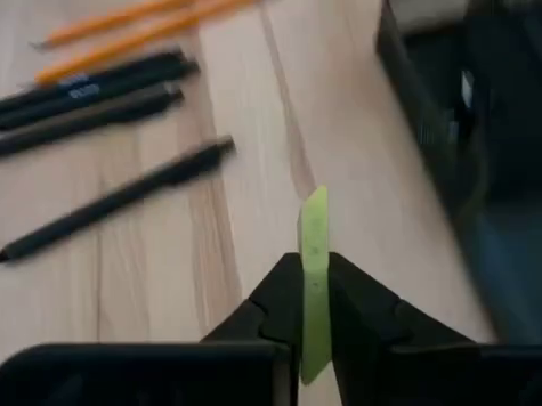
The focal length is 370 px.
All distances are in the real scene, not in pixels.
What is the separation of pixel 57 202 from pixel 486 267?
0.739 feet

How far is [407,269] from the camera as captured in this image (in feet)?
0.56

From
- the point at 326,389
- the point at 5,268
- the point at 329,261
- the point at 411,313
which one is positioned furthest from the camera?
the point at 5,268

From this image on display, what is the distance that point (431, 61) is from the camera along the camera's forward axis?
20.7 centimetres

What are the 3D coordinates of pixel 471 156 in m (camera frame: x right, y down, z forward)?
(0.092, -0.021, 0.168)

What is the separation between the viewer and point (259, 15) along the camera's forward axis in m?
0.25

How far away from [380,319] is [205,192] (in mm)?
149

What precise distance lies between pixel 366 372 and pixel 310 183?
137 mm

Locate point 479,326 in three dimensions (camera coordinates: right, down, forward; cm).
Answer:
(8.9, 5.3, 15.6)

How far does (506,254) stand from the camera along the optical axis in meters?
0.16

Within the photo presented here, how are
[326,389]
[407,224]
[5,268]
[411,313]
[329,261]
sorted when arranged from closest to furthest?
1. [411,313]
2. [329,261]
3. [326,389]
4. [407,224]
5. [5,268]

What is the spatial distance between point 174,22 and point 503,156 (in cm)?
21.7

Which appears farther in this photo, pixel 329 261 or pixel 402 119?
pixel 402 119

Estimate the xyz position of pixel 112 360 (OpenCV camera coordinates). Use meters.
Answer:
(-0.015, 0.015, 0.034)

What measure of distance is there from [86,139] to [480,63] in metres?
0.23

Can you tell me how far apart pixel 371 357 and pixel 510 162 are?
0.15m

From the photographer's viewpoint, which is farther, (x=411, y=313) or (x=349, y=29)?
(x=349, y=29)

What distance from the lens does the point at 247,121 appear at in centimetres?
21.5

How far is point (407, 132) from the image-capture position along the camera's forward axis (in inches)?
7.75

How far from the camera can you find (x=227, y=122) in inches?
8.52

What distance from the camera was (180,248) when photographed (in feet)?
0.62

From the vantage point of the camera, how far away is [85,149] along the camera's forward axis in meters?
0.22

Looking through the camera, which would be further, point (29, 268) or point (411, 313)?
point (29, 268)
